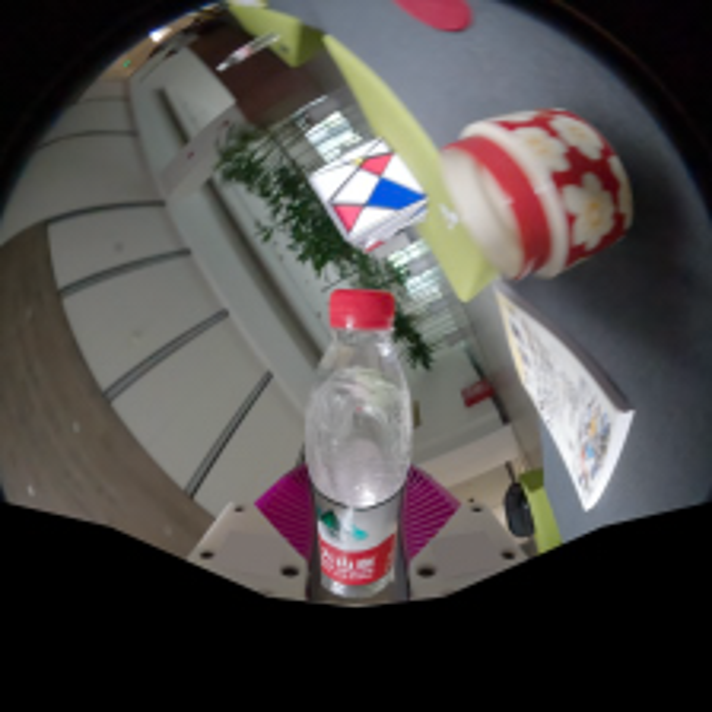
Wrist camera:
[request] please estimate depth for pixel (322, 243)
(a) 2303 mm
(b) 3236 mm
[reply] (b)
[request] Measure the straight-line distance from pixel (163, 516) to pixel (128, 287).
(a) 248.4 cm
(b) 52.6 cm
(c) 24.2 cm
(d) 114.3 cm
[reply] (a)
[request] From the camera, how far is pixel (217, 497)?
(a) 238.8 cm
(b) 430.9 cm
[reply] (a)
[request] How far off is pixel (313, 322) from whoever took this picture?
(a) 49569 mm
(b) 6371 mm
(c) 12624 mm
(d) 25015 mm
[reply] (b)
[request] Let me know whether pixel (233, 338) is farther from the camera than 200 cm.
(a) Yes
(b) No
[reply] (a)
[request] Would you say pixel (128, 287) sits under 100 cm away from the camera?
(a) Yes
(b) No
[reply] (b)
